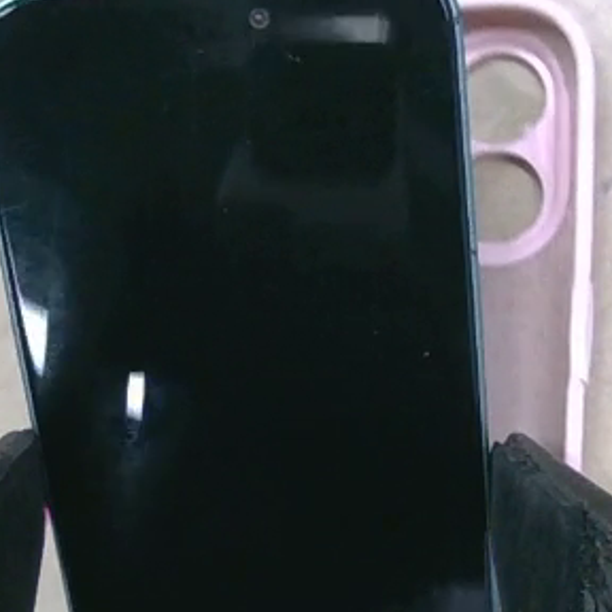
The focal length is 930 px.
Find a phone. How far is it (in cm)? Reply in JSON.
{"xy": [222, 132], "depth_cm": 12.5}
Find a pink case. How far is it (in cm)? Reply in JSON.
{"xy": [523, 30], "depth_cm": 16.4}
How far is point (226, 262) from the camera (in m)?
0.13
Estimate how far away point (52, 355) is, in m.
0.14
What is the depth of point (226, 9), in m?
0.12
